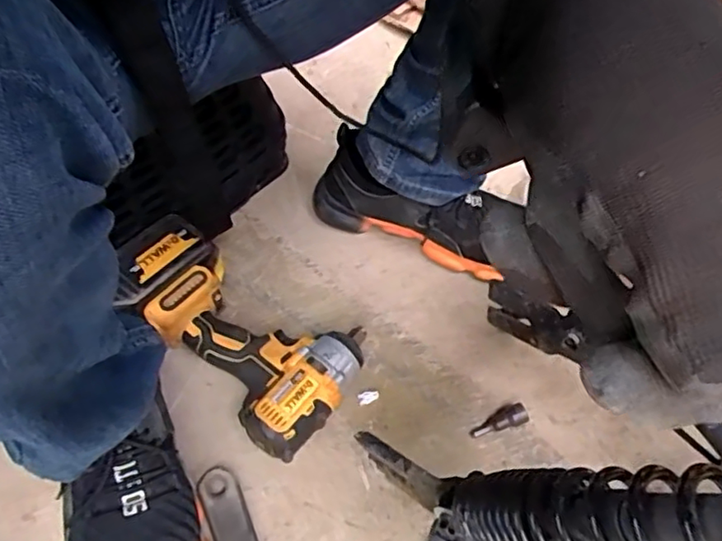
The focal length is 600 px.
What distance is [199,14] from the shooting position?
42.8 cm

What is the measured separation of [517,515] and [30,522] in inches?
16.99

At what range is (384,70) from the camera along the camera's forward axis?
93.1 centimetres

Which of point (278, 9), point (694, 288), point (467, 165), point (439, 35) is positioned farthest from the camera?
point (439, 35)

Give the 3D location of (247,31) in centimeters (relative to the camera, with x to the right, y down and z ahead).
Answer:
(-8.8, -18.5, 45.5)

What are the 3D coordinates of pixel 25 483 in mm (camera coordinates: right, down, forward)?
(-303, 193, 540)

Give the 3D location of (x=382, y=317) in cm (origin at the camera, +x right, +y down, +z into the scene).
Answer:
(2.3, 5.1, 65.0)

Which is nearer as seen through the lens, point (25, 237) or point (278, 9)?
point (25, 237)

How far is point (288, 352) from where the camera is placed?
0.56 meters

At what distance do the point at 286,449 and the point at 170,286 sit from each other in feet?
0.64

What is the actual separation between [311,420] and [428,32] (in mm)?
350

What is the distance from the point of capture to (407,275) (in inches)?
26.76

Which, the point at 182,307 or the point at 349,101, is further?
the point at 349,101

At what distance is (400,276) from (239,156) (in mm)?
230

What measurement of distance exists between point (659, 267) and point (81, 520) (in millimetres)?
469

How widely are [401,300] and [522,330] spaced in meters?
0.16

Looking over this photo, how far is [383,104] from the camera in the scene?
56.1 centimetres

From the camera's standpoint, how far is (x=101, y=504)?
45.5cm

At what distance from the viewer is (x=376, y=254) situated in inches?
27.41

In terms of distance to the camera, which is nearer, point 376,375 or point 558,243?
point 558,243

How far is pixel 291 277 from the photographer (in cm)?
67.4

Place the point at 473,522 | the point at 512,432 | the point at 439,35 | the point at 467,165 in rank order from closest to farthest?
1. the point at 467,165
2. the point at 473,522
3. the point at 439,35
4. the point at 512,432

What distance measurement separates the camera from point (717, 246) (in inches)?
5.08
